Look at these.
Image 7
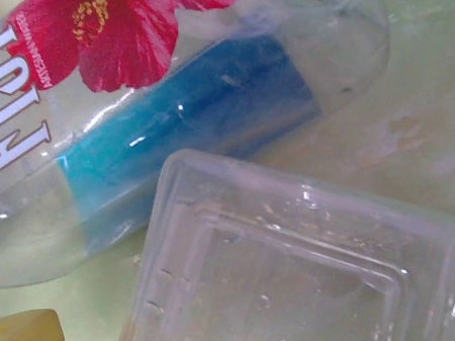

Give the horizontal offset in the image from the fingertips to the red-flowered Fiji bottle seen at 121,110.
Left 1.0 inches

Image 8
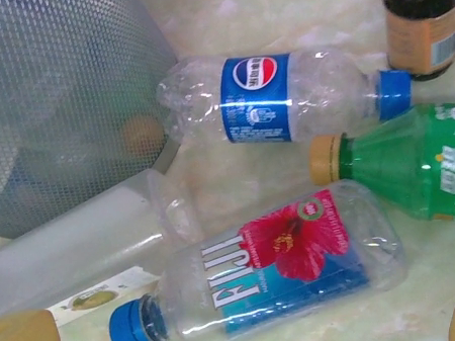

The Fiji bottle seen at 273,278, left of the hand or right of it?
Right

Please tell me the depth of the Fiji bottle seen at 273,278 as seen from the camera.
Approx. 7.5 inches

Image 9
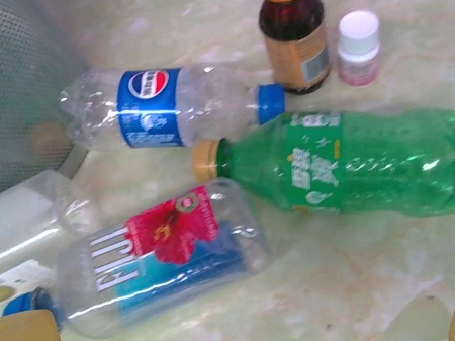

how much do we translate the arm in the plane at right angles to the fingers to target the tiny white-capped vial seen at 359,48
Right 2.9 inches, up 1.5 inches

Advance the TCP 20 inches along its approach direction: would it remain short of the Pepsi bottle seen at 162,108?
No

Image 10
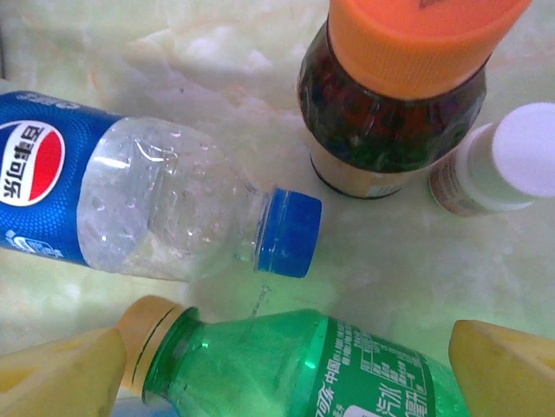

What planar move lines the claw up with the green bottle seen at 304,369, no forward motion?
Right 0.2 inches, down 0.1 inches

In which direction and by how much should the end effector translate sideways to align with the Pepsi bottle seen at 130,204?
Left 1.8 inches

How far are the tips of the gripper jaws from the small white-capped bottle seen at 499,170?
Approx. 2.9 inches

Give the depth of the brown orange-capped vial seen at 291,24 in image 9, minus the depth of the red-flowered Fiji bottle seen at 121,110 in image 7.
6.6 inches

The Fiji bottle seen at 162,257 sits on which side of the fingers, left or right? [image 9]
Left

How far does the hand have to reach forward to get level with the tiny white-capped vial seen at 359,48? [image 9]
Approx. 7.9 inches

